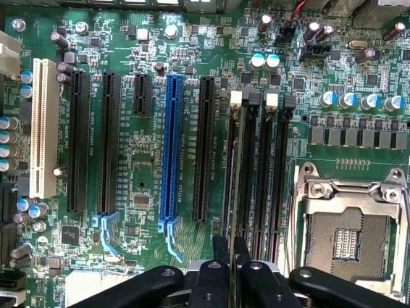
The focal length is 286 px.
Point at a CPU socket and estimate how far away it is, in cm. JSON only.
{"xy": [348, 234], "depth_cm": 18.2}
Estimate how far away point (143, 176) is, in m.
0.189
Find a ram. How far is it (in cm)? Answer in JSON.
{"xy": [234, 198], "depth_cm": 18.3}
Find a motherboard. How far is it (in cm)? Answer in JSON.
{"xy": [143, 169], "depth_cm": 18.8}
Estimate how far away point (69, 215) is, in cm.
19.1
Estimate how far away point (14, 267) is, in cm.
18.3
